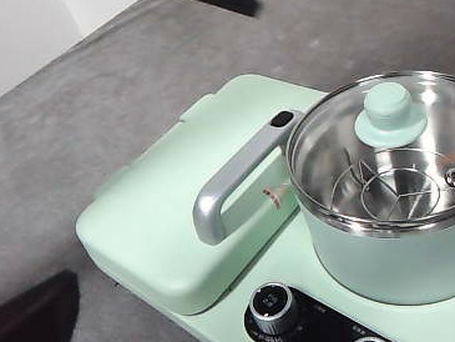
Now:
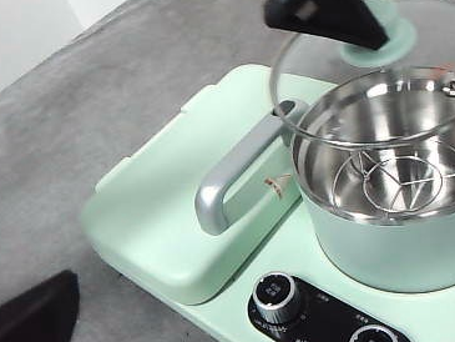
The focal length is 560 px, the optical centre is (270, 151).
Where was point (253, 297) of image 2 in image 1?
[250, 308]
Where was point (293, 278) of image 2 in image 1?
[290, 289]
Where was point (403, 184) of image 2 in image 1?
[401, 195]
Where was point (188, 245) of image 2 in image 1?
[186, 254]
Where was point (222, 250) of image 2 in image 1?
[219, 260]
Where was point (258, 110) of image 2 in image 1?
[257, 120]
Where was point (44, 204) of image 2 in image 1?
[41, 211]
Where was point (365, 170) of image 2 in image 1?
[365, 180]
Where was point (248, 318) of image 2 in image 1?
[245, 329]
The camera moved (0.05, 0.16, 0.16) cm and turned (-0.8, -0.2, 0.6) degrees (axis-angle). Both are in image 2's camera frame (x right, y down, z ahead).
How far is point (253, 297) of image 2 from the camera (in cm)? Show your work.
Match in image 1: (250, 308)
Lens distortion: small
Corrected for the turn = (250, 308) rotated by (0.8, 0.2, -0.6) degrees = (254, 300)
Shift in y = 300 − 297 = 3 px, too small to triangulate
Estimated depth ≈ 41.6 cm
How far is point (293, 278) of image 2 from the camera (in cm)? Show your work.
Match in image 1: (290, 289)
Lens distortion: small
Corrected for the turn = (290, 289) rotated by (0.8, 0.2, -0.6) degrees = (293, 281)
Shift in y = 281 − 278 = 3 px, too small to triangulate
Estimated depth ≈ 43.4 cm
